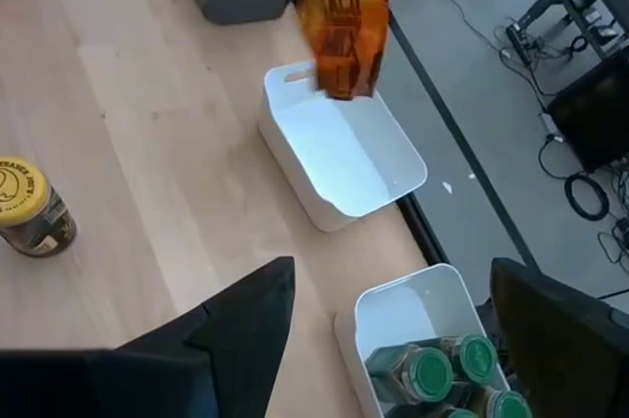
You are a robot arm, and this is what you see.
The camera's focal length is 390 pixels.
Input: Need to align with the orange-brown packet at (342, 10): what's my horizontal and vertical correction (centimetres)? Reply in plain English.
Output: Lining up the fingers on the orange-brown packet at (342, 10) means moving them 2.1 centimeters to the left and 9.0 centimeters up.
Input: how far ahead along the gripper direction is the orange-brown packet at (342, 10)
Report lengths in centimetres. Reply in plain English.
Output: Projected onto the approach axis, the distance from the fingertips to the orange-brown packet at (342, 10) comes to 23.2 centimeters.
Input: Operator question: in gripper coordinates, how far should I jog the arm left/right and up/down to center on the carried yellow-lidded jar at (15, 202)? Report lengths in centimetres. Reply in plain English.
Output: To line the gripper up with the carried yellow-lidded jar at (15, 202) in its own frame, it should move 24.6 centimeters to the left and 3.7 centimeters down.
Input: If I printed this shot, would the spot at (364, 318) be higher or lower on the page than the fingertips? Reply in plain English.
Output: In the shot, the spot at (364, 318) appears lower than the fingertips.
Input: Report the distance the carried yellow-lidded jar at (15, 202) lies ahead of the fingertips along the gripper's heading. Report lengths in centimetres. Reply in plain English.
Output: Along the gripper's pointing direction, the carried yellow-lidded jar at (15, 202) lies ahead of the fingertips by 15.3 centimeters.
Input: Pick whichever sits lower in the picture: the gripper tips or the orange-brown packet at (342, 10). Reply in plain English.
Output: In the picture, the gripper tips appear lower than the orange-brown packet at (342, 10).
